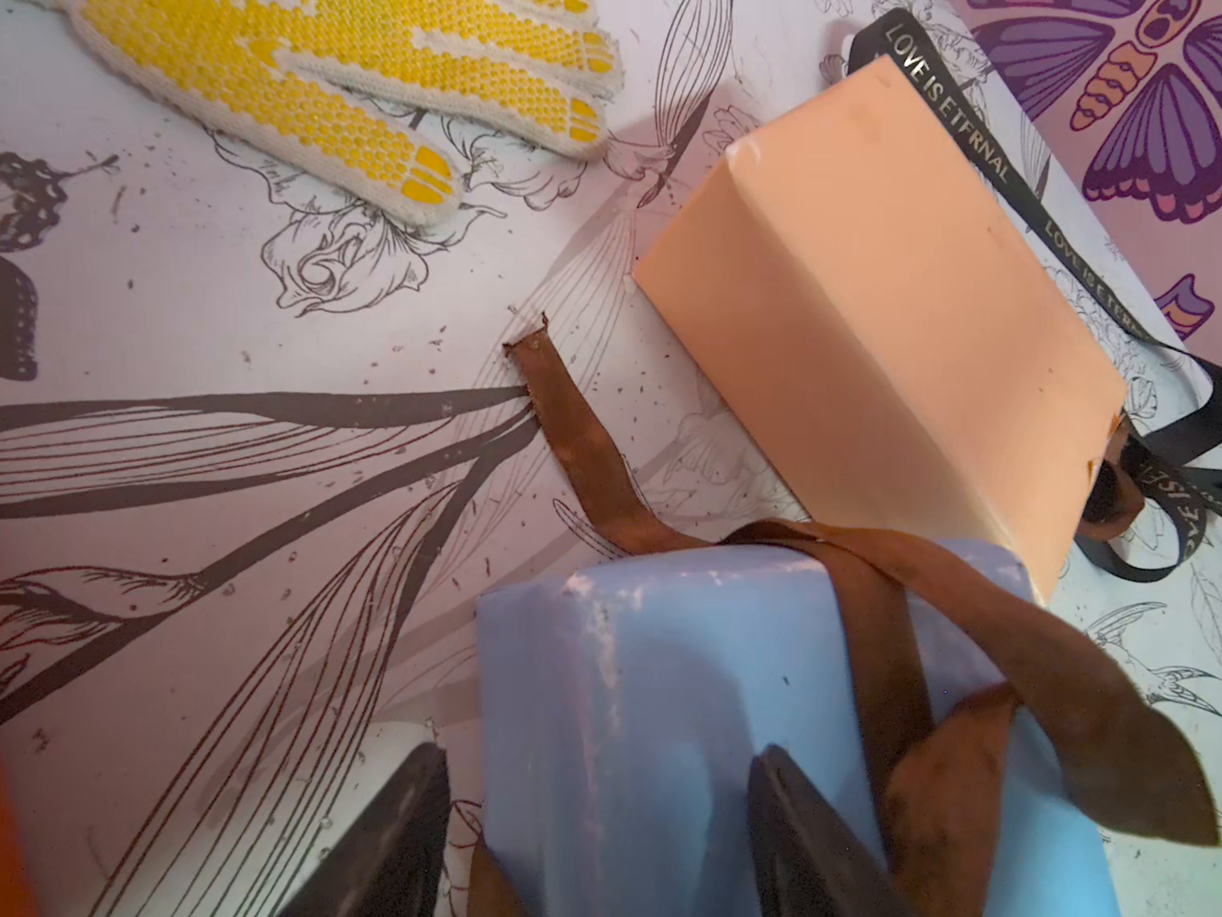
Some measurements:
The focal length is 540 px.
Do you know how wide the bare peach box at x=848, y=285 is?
16.6 cm.
